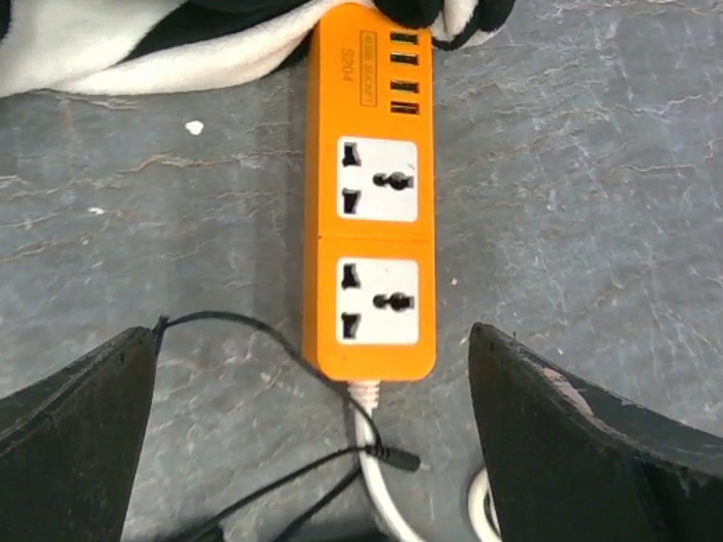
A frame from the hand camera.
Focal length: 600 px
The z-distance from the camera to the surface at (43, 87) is 23.0 cm.
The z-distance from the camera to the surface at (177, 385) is 24.3 cm.
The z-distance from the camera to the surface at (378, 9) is 24.6 cm.
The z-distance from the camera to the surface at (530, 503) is 10.9 cm.
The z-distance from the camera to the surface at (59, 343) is 23.2 cm.
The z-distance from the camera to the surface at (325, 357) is 23.2 cm.
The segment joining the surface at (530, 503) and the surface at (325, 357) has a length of 13.0 cm.
